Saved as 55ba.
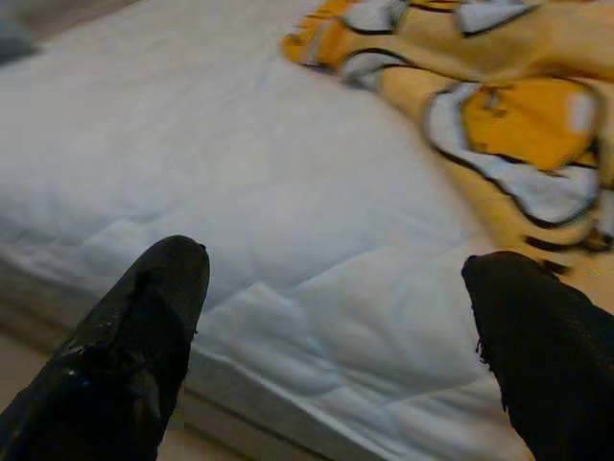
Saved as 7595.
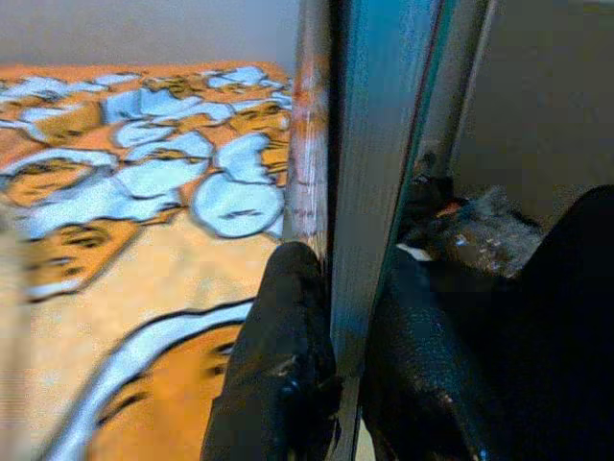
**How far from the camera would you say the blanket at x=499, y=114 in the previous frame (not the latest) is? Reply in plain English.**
Roughly 0.347 m.

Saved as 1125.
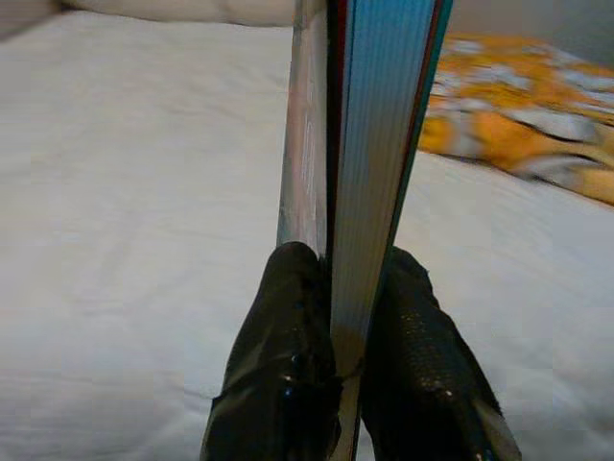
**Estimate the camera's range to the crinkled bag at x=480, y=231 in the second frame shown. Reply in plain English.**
I'd estimate 0.918 m.

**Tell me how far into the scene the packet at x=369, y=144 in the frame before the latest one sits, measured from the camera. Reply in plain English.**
Looks like 0.058 m.

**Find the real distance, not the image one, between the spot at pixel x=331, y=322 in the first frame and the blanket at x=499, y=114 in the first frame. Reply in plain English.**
Best guess: 0.237 m.

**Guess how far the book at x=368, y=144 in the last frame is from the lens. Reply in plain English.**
I'd estimate 0.056 m.

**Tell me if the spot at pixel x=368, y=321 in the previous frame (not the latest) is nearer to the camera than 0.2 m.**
yes

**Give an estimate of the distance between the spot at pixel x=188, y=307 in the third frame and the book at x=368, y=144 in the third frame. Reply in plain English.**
Around 0.311 m, point to point.

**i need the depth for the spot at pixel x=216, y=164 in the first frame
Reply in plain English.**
Approximately 0.420 m.

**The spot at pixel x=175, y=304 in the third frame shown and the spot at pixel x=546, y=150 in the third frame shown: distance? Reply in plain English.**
My estimate is 0.520 m.

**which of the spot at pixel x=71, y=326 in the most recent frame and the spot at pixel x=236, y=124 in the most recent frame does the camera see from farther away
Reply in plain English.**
The spot at pixel x=236, y=124 in the most recent frame, it's more distant.

